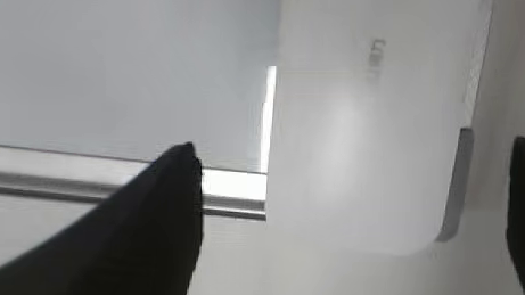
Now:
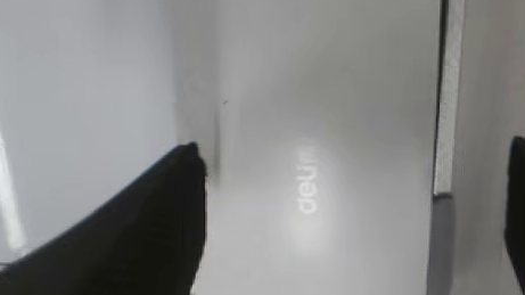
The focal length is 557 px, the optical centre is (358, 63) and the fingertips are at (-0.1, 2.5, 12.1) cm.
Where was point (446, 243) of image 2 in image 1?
[465, 169]
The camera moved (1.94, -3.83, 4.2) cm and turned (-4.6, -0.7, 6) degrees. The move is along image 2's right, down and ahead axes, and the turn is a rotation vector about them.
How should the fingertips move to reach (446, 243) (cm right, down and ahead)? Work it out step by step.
In image 1: (465, 169)
Lens distortion: small
Without the rotation = (465, 169) rotated by (4.6, 0.7, -6) degrees = (479, 112)
Parallax in y = 112 − 243 = -131 px
Pixels from centre = 112 − 63 = 49 px
Depth = (focal length × move down − pixels from centre × move ahead) / parallax = (557 × (-3.83) − 49 × 4.2) / (-131) = (-2133.31 − 205.8) / (-131) = -2339.11 / (-131) = 17.9 cm
Right of the camera = (x − centre x) × depth / focal length = (446 − 358) × 17.9 / 557 = 2.8 cm
Down from the camera = (y − centre y) × depth / focal length = (243 − 63) × 17.9 / 557 = 5.8 cm
Offset = (right, down, depth) − fingertips = (2.8, 5.8, 17.9) − (-0.1, 2.5, 12.1) = (2.9, 3.3, 5.8) cm
Between the fingers? no
